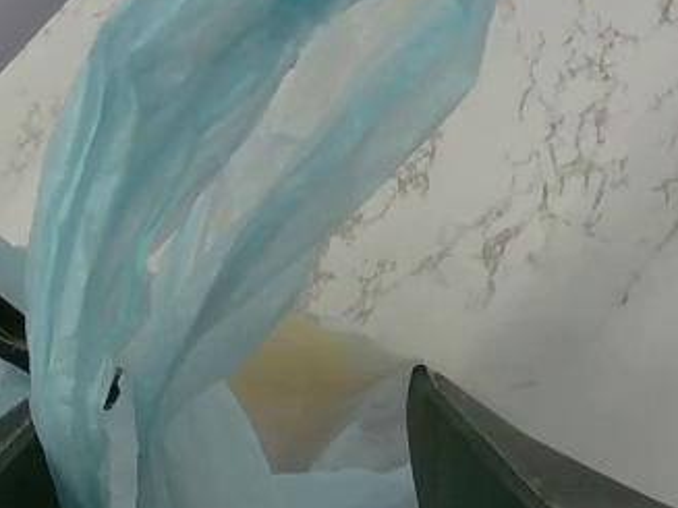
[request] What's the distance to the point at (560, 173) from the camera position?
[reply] 468 mm.
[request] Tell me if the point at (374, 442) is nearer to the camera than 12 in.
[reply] No.
